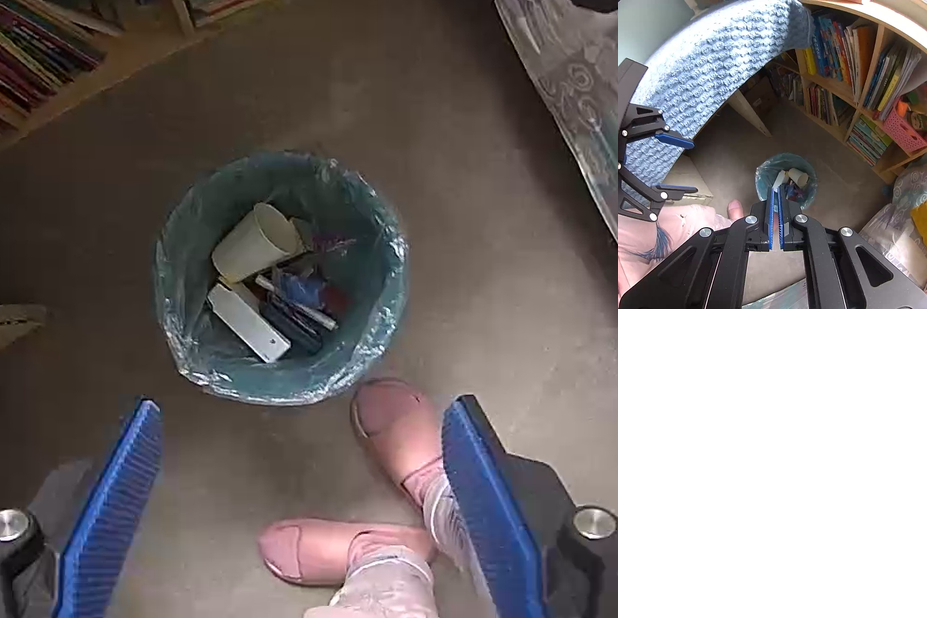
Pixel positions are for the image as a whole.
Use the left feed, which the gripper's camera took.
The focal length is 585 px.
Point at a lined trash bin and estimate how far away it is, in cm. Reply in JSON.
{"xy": [376, 289], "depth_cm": 60.3}
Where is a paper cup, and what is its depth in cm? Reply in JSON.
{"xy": [253, 242], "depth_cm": 69.5}
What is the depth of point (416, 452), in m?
0.770
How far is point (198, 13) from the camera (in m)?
0.769
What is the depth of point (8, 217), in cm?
81.3
